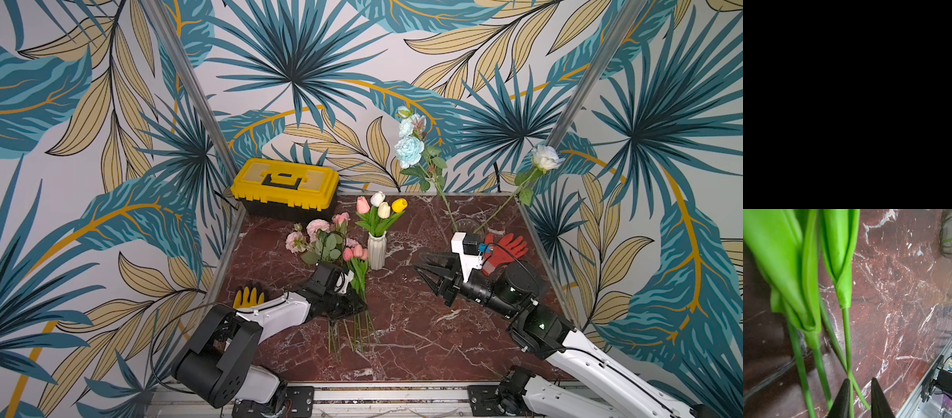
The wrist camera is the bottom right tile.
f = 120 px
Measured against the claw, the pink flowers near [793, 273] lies left.
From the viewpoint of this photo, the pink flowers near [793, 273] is 0.054 meters away.
